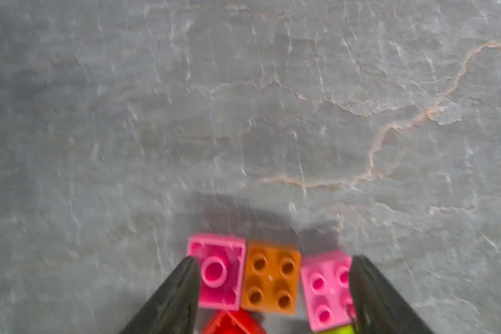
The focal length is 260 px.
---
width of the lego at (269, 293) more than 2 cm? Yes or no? Yes.
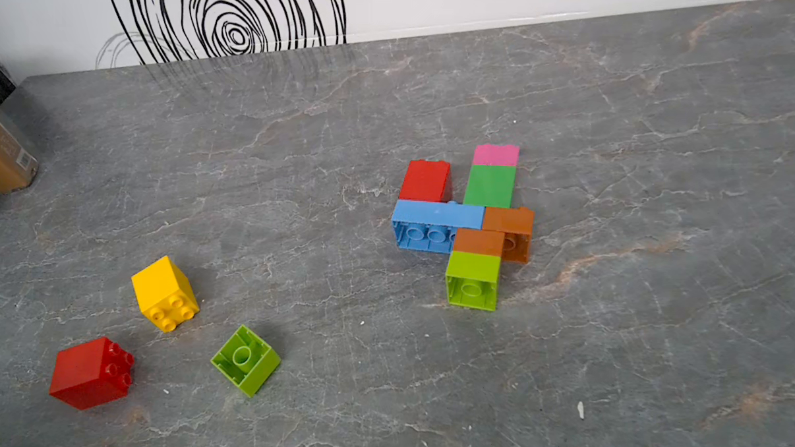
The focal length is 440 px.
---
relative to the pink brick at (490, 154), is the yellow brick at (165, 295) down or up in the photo Down.
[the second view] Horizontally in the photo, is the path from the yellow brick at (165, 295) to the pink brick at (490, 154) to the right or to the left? Right.
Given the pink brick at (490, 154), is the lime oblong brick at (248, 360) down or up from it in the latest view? Down.
